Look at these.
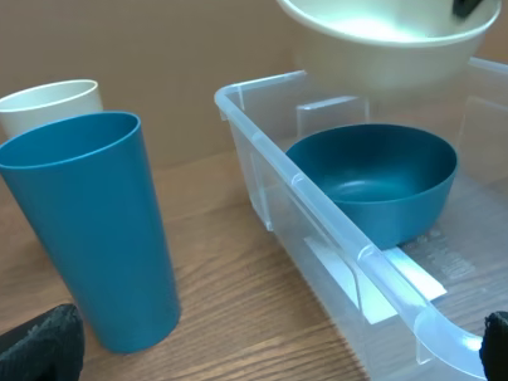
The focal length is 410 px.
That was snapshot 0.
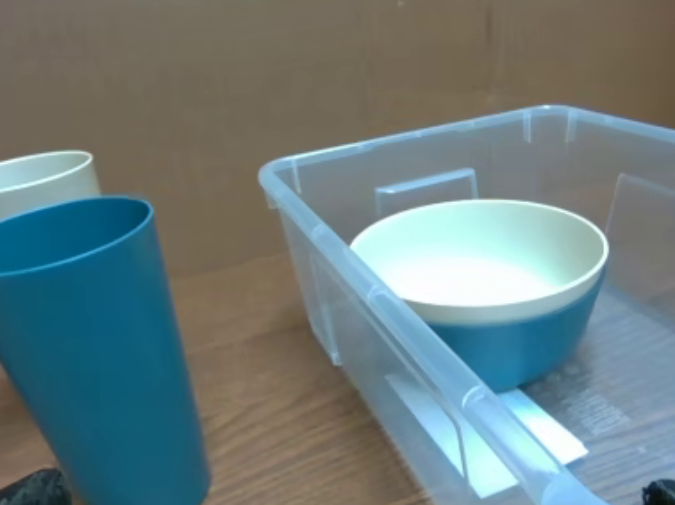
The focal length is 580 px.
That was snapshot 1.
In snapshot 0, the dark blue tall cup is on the left.
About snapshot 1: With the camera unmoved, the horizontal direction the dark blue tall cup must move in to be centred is right.
